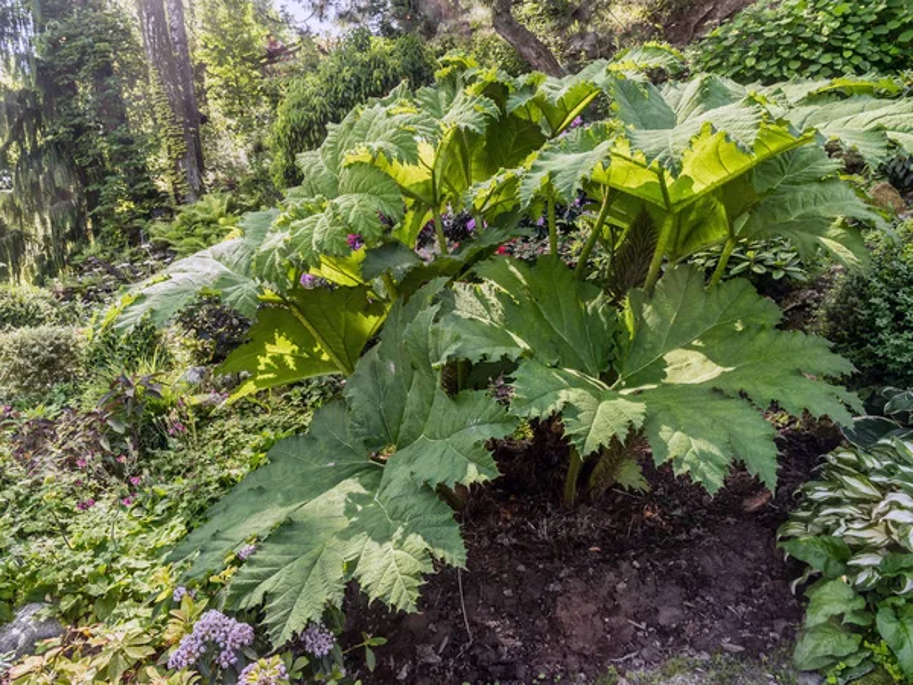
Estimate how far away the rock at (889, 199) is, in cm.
314.5
